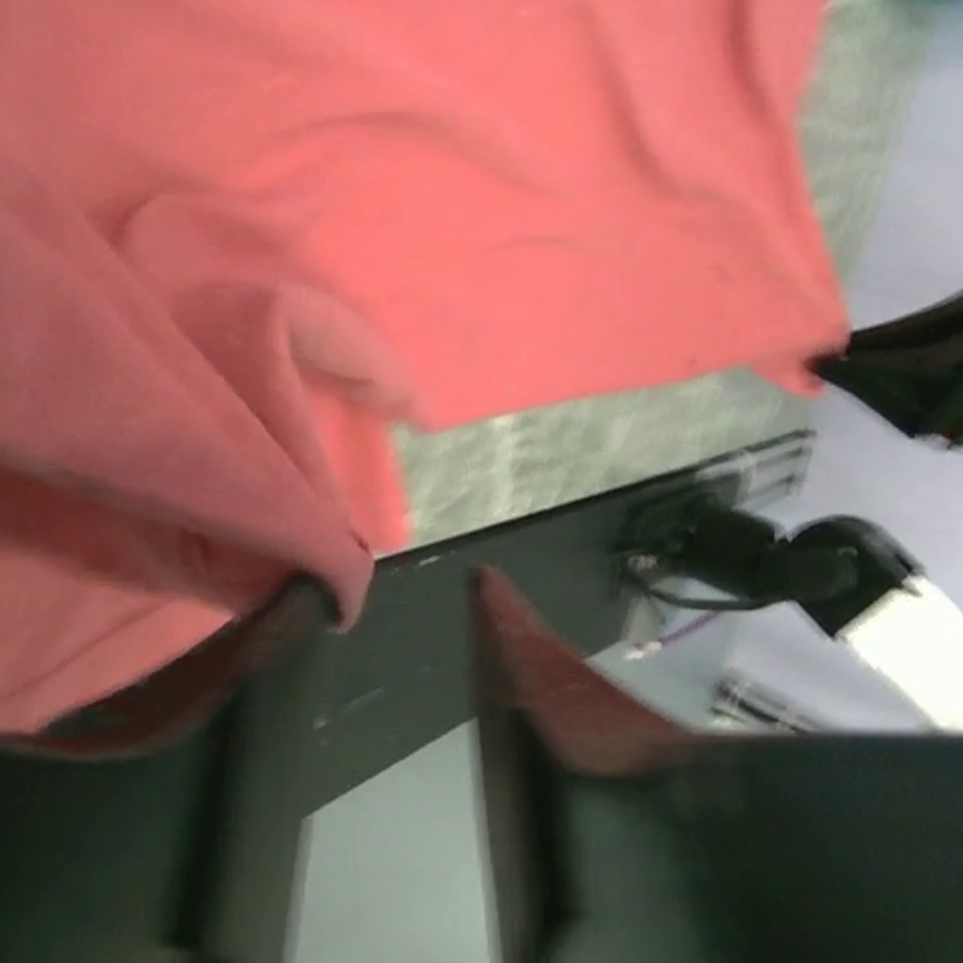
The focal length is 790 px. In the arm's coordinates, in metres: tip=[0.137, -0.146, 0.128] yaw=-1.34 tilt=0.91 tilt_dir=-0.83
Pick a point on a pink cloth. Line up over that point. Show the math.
Pink cloth: at (155, 249)
Going straight down, the gripper lands at: (285, 518)
Offset right in the picture: about 0.023 m (measured in the arm's xy plane; from this camera angle, the point appears left of the landing spot)
Offset up in the picture: about 0.043 m
Picture right, in the arm's axes = (cos(yaw), sin(yaw)) = (cos(-1.34), sin(-1.34)) = (0.229, -0.973)
Picture up, in the arm's axes = (-sin(yaw), cos(yaw)) = (0.973, 0.229)
Move = offset right * picture right + offset up * picture up = 0.023 * (0.229, -0.973) + 0.043 * (0.973, 0.229) = (0.047, -0.013) m
Goal = tip + move = (0.137, -0.146) + (0.047, -0.013) = (0.184, -0.159) m
Distance to move = sqrt(0.047^2 + (-0.013)^2) = 0.049 m
Lined up before moving (within 0.02 m)? 0.049 >= 0.02, so no
